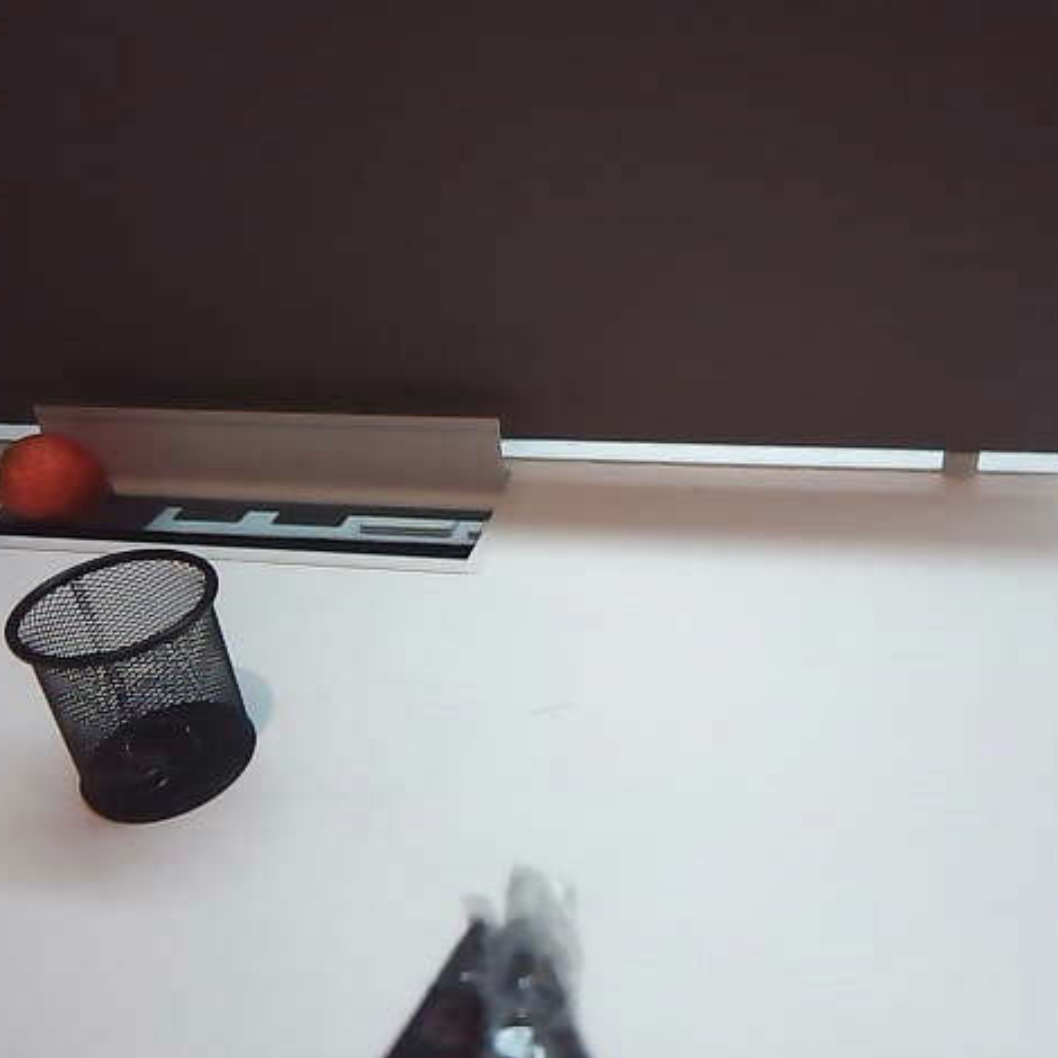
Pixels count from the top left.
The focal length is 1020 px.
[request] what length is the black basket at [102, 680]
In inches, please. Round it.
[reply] 5 in
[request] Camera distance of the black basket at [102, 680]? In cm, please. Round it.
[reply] 44 cm
